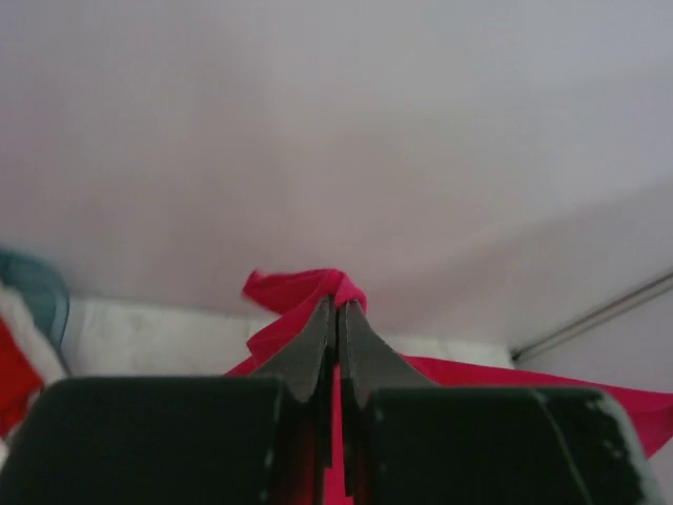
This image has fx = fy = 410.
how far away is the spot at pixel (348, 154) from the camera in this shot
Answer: 42.8 centimeters
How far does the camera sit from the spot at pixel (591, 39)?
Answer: 35.7 centimeters
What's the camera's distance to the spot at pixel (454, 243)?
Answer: 58.8 centimeters
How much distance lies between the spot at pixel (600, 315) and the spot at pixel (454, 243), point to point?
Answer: 46.5 centimeters
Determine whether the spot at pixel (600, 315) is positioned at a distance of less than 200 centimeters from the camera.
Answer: yep
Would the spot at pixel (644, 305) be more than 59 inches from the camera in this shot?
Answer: nope
